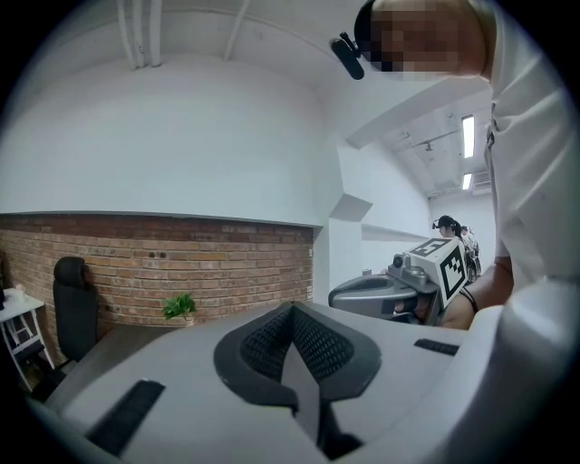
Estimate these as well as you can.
Q1. What's the as-the-crow-flies distance from the point at x=217, y=157 to the point at x=224, y=266? Answer in cm.
A1. 69.0

Q2. Between the point at x=365, y=195 and the point at x=273, y=347, which is at greater depth?
A2. point at x=365, y=195

Q3. Give me the depth of the point at x=217, y=157. Answer in cm.
A3. 72.0

Q4. I'd like to know which is nearer the camera: the point at x=177, y=214 or the point at x=252, y=327.
A4. point at x=252, y=327

